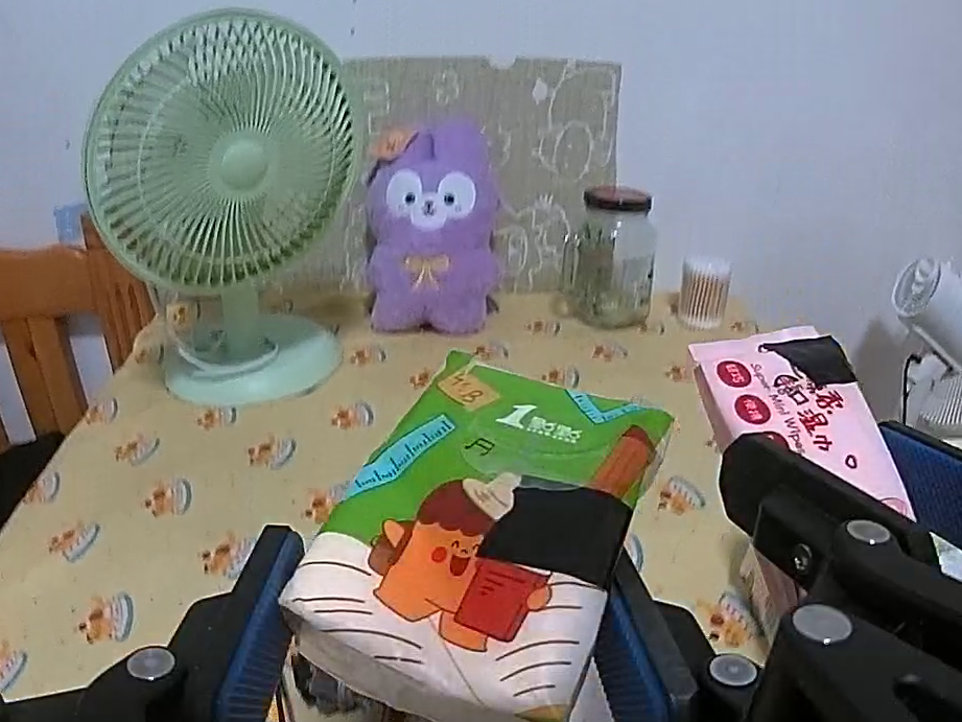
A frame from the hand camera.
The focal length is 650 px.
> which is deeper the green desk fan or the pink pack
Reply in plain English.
It would be the green desk fan.
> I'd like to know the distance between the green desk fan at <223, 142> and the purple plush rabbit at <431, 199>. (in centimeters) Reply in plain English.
It comes to 27 cm.
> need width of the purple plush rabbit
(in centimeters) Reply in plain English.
It's about 13 cm across.
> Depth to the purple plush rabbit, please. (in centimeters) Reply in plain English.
The camera is 64 cm from the purple plush rabbit.
